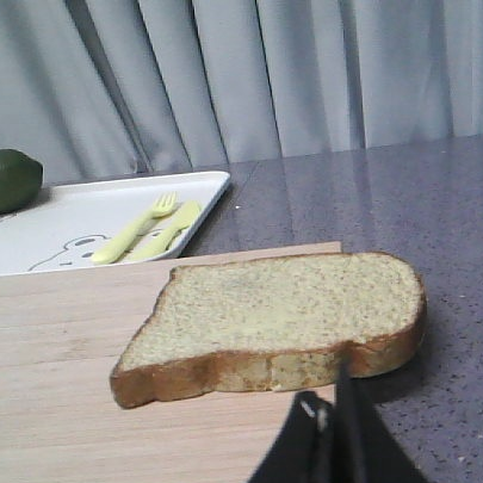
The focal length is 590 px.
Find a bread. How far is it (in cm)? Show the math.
Position in the image: (278, 320)
Endpoints: (131, 339), (425, 307)
Size in the image = √((425 − 131)² + (339 − 307)²) = 296 px
Physical size ≈ 13.9 cm
Distance = focal length × physical size / size in the image = 590 × 13.9 / 296 = 27.7 cm
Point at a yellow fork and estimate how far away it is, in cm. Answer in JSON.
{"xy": [135, 228], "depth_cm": 51.6}
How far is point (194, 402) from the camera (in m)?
0.26
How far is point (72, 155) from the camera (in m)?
0.78
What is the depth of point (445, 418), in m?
0.25
